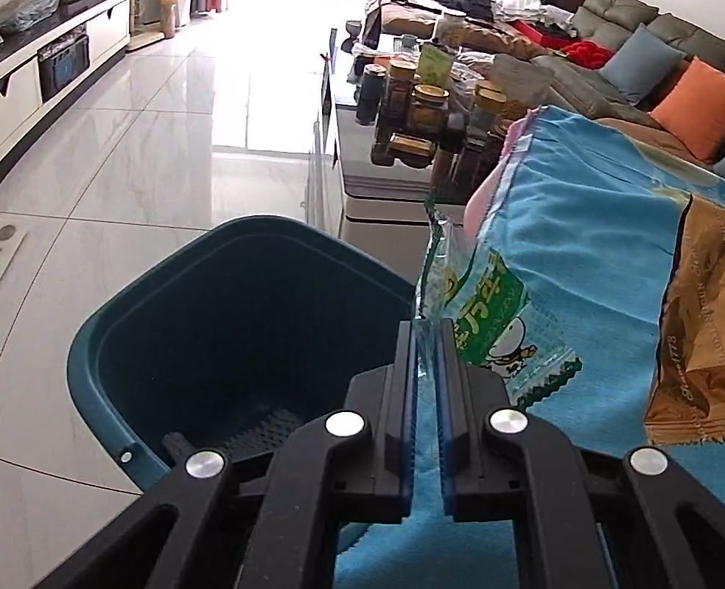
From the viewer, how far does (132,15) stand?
7.380ft

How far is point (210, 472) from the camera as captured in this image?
0.236ft

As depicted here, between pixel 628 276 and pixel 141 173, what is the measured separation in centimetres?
157.6

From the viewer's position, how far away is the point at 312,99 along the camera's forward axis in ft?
6.882

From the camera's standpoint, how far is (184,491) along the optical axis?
0.219ft

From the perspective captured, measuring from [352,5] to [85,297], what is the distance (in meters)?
4.084

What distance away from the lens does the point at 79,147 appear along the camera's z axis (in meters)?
1.483

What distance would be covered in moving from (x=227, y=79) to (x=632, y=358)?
7.880 feet

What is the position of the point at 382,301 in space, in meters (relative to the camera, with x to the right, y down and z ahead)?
(0.013, 0.004, 0.304)

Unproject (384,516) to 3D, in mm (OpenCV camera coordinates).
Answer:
(3, 39, 72)

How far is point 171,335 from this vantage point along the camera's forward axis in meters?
0.285

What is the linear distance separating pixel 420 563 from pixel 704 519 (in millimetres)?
110

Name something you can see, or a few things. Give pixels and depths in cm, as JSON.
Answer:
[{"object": "bin", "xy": [241, 303], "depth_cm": 32.9}, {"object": "green wrapper", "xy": [491, 326], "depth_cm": 12.6}]

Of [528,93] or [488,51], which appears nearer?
[528,93]

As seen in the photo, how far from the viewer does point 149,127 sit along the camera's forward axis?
5.492 feet

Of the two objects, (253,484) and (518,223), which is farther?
(518,223)

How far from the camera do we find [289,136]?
1.783 metres

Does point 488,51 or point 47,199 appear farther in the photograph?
point 488,51
